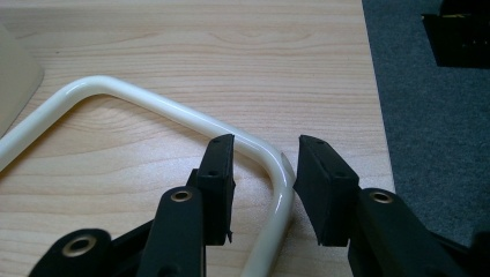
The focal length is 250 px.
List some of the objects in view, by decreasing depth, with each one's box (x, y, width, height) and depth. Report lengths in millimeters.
- black metal part: [422, 0, 68, 68], 1046 mm
- white bent metal tube: [0, 76, 295, 201], 107 mm
- black metal part: [294, 135, 65, 111], 86 mm
- black metal part: [188, 134, 48, 111], 85 mm
- black metal part: [29, 229, 83, 48], 63 mm
- black metal part: [356, 188, 111, 89], 63 mm
- black metal part: [136, 186, 70, 91], 62 mm

